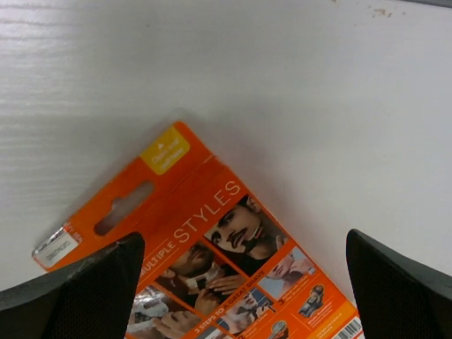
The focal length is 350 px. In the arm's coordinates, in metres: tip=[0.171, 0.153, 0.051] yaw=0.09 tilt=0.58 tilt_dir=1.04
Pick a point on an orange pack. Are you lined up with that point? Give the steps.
Orange pack: at (233, 305)
Spot straight below the gripper: (226, 216)
Gap right in the picture ≈ 0.004 m
Gap up in the picture ≈ -0.057 m
Picture right, in the arm's axes = (cos(yaw), sin(yaw)) = (cos(0.09), sin(0.09)) = (0.996, 0.090)
Picture up, in the arm's axes = (-sin(yaw), cos(yaw)) = (-0.090, 0.996)
Move = gap right * picture right + gap up * picture up = 0.004 * (0.996, 0.090) + (-0.057) * (-0.090, 0.996) = (0.009, -0.056) m
Target = tip + move = (0.171, 0.153) + (0.009, -0.056) = (0.180, 0.097) m
Length of the move = sqrt(0.009^2 + (-0.056)^2) = 0.057 m
Lined up (within 0.02 m)? 0.057 >= 0.02, so no
